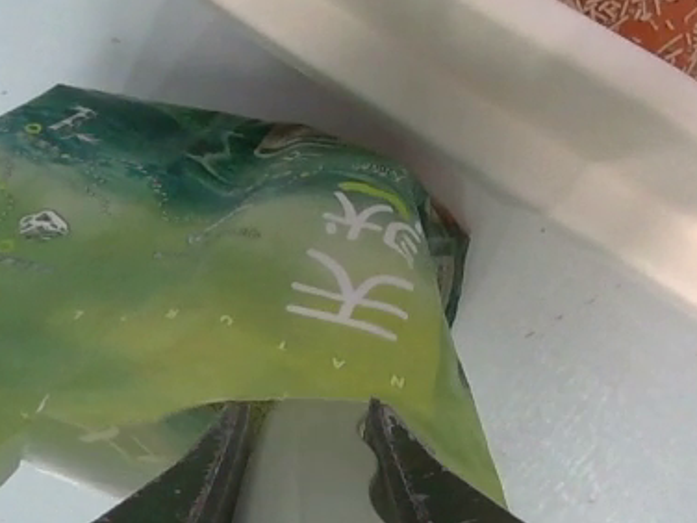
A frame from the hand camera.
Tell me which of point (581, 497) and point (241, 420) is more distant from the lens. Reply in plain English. Point (581, 497) lies farther out.
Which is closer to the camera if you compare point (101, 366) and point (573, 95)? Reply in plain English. Point (101, 366) is nearer the lens.
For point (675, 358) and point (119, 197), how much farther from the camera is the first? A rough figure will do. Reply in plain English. The gap is 11 centimeters.
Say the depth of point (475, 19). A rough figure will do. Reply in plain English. Approximately 20 centimeters.
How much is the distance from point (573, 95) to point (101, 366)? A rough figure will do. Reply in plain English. Looks like 14 centimeters.
